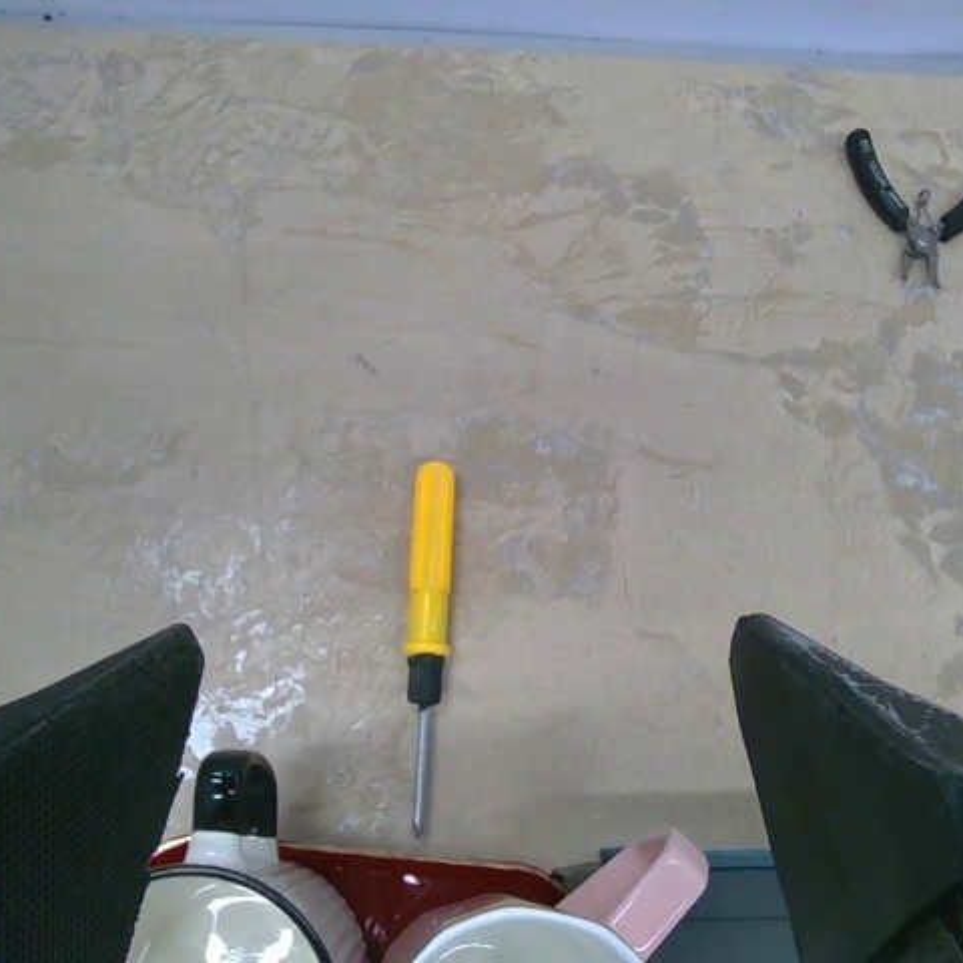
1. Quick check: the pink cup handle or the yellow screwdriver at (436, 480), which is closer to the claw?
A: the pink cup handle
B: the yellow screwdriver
A
